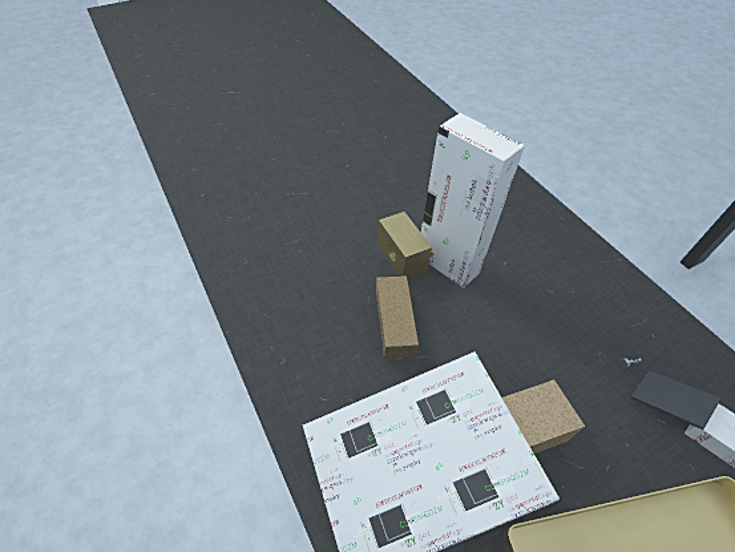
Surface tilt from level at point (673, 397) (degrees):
20 deg
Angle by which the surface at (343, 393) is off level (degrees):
0 deg
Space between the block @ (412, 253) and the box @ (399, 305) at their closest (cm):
1.5 cm
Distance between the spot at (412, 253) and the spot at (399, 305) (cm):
7.9 cm
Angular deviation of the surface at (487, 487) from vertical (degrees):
76 deg
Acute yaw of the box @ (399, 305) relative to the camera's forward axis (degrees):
7 deg
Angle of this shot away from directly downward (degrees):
40 deg
